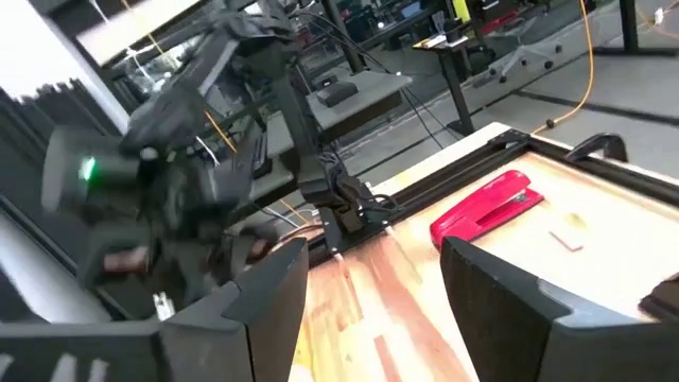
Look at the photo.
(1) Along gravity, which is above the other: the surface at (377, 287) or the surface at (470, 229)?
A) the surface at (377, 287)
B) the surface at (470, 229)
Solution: B
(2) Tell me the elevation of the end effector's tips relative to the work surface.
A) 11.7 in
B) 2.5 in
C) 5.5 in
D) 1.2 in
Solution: A
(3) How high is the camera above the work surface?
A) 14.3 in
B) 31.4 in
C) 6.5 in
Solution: A
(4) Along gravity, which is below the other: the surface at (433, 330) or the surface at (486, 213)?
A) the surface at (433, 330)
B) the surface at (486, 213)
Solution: A
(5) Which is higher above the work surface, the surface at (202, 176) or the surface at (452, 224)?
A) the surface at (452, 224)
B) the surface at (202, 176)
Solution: B
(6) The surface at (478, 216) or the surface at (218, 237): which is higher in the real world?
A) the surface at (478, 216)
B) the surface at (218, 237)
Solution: B
